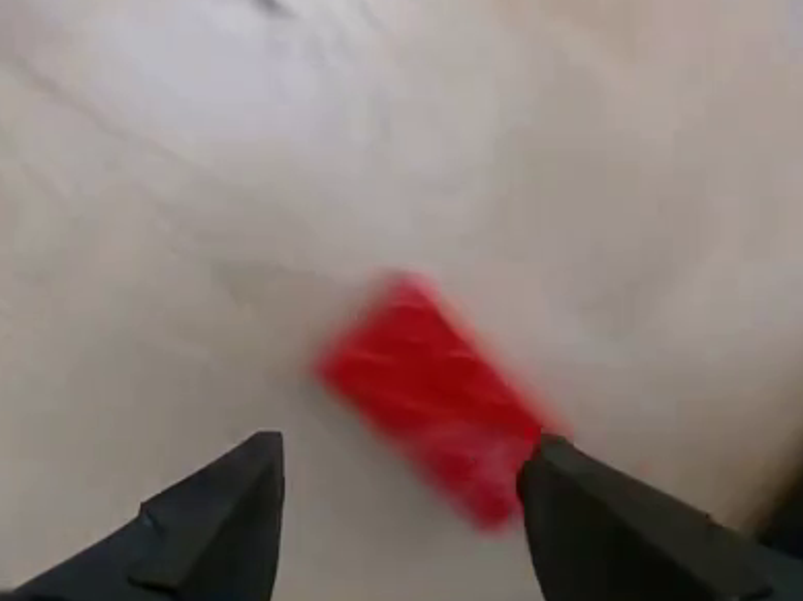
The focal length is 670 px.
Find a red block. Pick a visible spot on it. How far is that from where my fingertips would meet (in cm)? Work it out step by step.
Where the fingertips would meet: at (407, 456), depth ≈ 10.9 cm
Red block: at (430, 397), depth ≈ 16.8 cm
Ahead = object depth − fingertip depth = 16.8 − 10.9 = 5.9 cm
Right of the fingertips ≈ 1.1 cm
Down from the fingertips ≈ -0.5 cm
Straight-line distance = √(ahead² + right² + down²) = √(5.9² + 1.1² + (-0.5)²) = 6.0 cm
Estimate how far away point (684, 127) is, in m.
0.172
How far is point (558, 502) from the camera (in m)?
0.091
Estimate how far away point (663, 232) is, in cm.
17.6
